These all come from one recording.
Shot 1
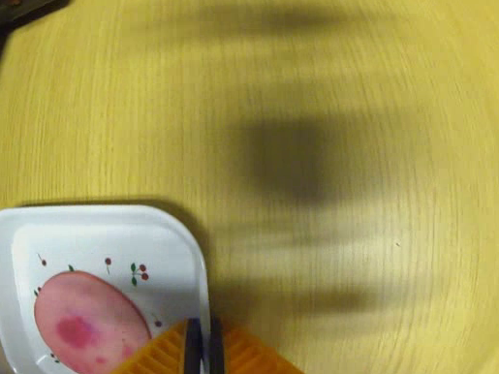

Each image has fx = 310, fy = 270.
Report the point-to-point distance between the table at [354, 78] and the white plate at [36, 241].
21.2 centimetres
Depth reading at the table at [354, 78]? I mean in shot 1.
14.3 centimetres
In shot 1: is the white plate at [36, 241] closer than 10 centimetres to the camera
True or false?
False
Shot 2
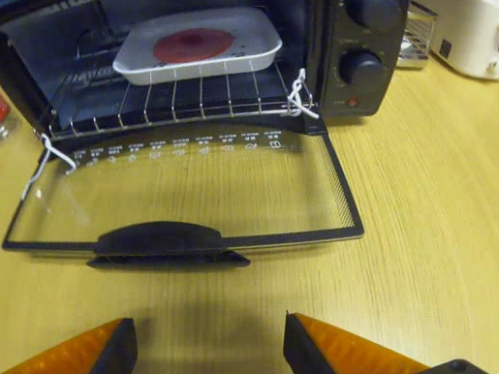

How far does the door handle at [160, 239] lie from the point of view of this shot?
19.3 centimetres
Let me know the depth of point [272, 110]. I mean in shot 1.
14.8 centimetres
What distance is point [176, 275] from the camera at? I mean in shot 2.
22.4 centimetres
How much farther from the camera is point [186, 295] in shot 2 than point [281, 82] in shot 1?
6.6 centimetres
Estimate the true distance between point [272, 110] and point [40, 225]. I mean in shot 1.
15.5 centimetres
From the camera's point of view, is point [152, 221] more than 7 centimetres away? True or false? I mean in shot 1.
True
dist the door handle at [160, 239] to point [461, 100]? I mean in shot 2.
41.5 centimetres
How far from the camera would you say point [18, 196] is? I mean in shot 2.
26.8 centimetres
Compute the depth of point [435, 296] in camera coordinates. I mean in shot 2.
20.0 centimetres
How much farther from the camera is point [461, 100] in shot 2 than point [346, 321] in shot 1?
19.8 centimetres
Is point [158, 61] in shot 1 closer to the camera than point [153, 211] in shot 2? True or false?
True
